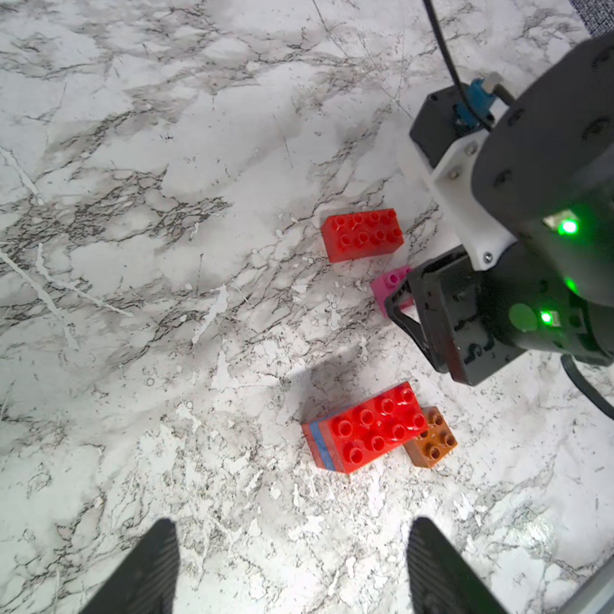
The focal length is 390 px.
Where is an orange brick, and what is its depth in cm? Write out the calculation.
Pixel: (434, 443)
Endpoints: (406, 450), (447, 426)
Apparent span = sqrt((447 - 406)**2 + (450 - 426)**2) = 48 px
Actual span ~ 3.5 cm
Depth = focal length * actual span / apparent span = 390 * 3.5 / 48 = 28.4 cm
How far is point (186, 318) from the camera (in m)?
0.278
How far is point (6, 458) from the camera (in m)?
0.231
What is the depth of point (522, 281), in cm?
18.1
